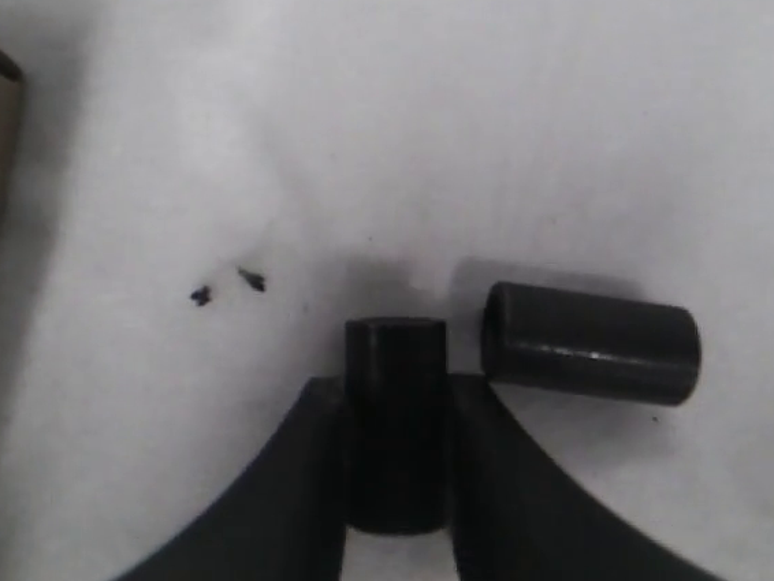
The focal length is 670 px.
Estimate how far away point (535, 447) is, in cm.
8.9
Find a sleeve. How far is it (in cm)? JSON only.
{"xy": [395, 358], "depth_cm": 10.7}
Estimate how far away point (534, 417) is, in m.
0.127
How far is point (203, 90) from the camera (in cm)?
12.4
